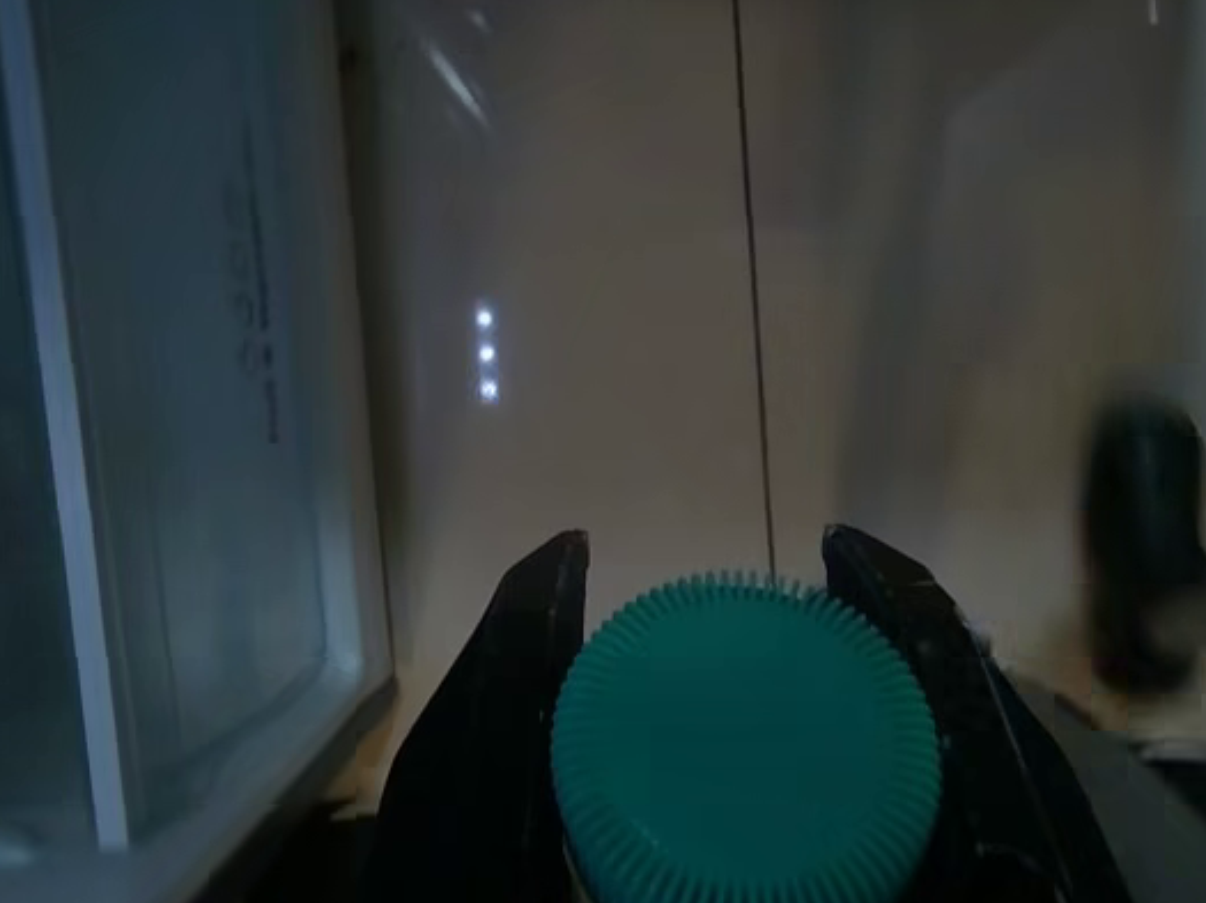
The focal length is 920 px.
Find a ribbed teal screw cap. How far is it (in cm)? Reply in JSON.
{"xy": [750, 761], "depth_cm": 6.7}
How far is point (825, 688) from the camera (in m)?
0.07
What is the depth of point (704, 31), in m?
0.59
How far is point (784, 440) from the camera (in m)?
0.61
